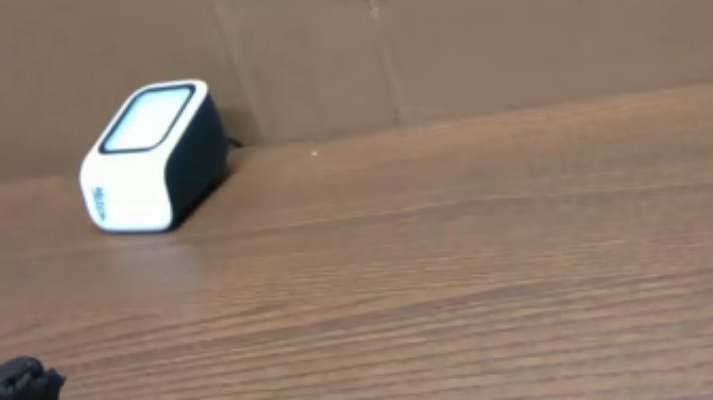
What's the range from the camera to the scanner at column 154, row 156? 21.9 in
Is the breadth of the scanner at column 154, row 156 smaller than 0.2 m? yes
